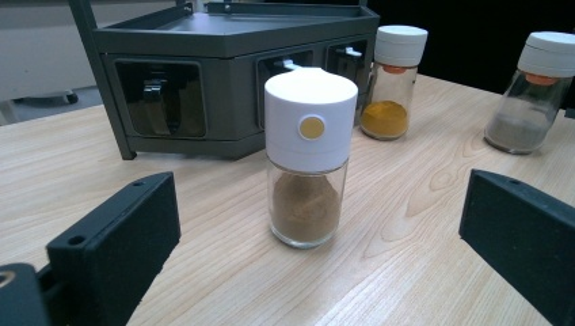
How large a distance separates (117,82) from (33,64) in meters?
1.373

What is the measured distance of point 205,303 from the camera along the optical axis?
22.3 cm

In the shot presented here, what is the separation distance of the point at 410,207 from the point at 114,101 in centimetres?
35.8

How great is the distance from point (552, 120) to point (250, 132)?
1.346 ft

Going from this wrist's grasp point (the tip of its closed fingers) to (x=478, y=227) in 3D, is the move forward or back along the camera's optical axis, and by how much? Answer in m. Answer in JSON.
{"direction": "back", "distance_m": 0.023}

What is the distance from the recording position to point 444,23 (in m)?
0.889

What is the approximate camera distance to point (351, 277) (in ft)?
0.804

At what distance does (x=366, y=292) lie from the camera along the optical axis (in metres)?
0.233

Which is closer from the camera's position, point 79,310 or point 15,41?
point 79,310

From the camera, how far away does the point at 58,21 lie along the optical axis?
1259 millimetres

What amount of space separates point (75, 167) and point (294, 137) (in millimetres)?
326

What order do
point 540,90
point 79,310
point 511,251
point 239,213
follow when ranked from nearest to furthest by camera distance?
point 79,310
point 511,251
point 239,213
point 540,90

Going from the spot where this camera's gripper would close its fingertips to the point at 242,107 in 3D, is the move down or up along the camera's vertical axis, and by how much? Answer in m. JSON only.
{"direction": "up", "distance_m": 0.074}

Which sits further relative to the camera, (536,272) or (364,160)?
(364,160)

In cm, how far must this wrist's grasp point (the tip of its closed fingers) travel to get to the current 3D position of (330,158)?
10.5

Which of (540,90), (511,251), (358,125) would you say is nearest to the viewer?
(511,251)

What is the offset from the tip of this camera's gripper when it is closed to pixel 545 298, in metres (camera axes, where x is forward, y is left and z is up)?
(-0.043, -0.052, -0.025)

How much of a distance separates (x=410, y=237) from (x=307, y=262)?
0.348 feet

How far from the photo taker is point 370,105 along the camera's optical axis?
441 mm

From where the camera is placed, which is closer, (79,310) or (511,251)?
(79,310)

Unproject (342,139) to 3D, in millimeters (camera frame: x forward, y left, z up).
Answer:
(212, -39, 18)

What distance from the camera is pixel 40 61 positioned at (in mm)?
1290

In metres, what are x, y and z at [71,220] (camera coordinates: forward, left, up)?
(0.294, 0.218, -0.057)

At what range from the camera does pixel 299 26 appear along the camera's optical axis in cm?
36.1

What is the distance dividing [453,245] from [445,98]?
0.442 metres

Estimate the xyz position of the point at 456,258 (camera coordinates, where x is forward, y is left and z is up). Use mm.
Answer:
(263, -151, -85)

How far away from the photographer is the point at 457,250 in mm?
271
